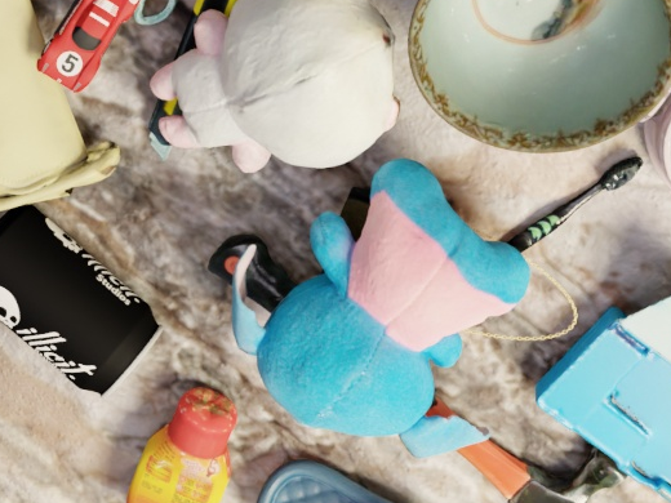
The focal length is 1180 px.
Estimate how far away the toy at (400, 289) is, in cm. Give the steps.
Edges: (300, 423), (504, 241)
True size ≈ 18.6 cm
Size in pixels = √((504 - 300)² + (423 - 241)²) = 273 px
Depth = focal length × true size / size in pixels = 1180 × 18.6 / 273 = 80.4 cm
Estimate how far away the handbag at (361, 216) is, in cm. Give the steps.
Edges: (337, 213), (577, 314)
True size ≈ 18.6 cm
Size in pixels = √((577 - 337)² + (314 - 213)²) = 260 px
Depth = focal length × true size / size in pixels = 1180 × 18.6 / 260 = 84.4 cm
